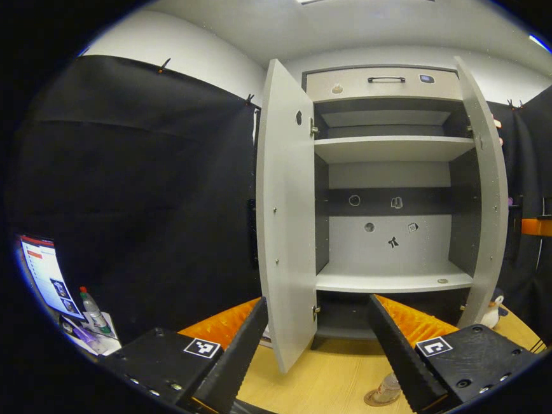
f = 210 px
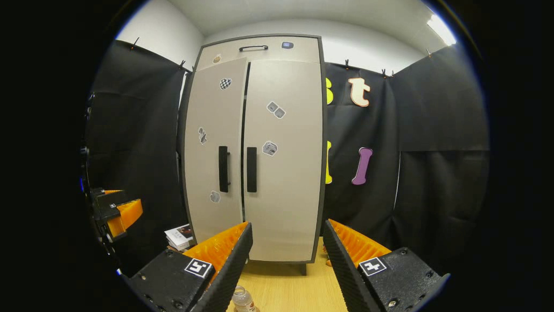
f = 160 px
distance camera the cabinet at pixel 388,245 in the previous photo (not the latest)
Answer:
~65.7 centimeters
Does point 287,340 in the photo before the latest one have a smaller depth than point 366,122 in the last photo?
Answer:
yes
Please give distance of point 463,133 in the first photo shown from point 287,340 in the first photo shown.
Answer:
~74.4 centimeters
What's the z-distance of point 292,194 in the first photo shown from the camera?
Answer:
~38.9 centimeters
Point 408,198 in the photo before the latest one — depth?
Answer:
~61.7 centimeters
